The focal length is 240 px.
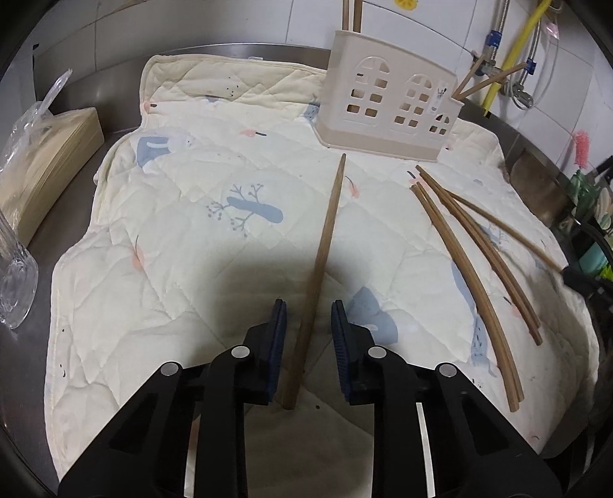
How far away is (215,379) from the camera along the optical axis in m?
0.06

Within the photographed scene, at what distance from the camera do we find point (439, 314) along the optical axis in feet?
0.46

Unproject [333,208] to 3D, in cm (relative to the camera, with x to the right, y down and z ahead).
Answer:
(2.0, -3.2, 19.0)

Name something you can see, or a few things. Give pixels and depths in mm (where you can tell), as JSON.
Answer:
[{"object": "beige utensil holder", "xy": [387, 103], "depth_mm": 221}, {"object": "quilted mat", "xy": [191, 229], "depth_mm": 150}, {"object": "single wooden chopstick", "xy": [326, 252], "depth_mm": 159}, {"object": "clear glass", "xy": [15, 283]}, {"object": "tissue pack", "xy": [46, 161]}]

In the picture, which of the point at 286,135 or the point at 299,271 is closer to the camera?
the point at 299,271

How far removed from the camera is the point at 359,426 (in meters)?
0.09

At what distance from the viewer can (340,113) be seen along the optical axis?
0.759 feet

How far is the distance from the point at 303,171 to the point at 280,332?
0.16 meters

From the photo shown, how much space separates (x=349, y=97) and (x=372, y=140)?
0.212 feet

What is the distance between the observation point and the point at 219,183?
0.18 m

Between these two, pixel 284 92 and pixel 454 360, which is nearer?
pixel 454 360

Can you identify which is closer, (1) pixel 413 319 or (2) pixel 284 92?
(1) pixel 413 319

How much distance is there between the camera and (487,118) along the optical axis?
0.36 metres

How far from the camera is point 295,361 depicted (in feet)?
0.36

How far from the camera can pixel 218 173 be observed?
0.19m

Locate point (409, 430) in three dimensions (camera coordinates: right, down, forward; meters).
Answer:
(0.025, 0.046, 0.042)

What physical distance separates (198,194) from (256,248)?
0.07 metres

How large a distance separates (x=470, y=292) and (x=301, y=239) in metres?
0.14
